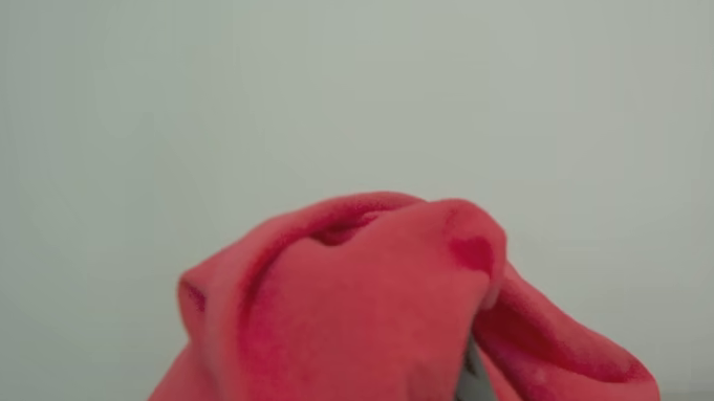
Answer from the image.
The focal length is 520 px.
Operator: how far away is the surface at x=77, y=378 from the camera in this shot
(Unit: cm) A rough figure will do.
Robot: Close to 74cm.
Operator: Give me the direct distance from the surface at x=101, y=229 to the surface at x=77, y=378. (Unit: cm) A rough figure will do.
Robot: My estimate is 23cm.
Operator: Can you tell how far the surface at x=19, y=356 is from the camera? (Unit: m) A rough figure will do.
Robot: The surface at x=19, y=356 sits about 0.74m away.
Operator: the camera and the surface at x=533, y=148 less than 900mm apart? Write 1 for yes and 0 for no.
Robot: 1
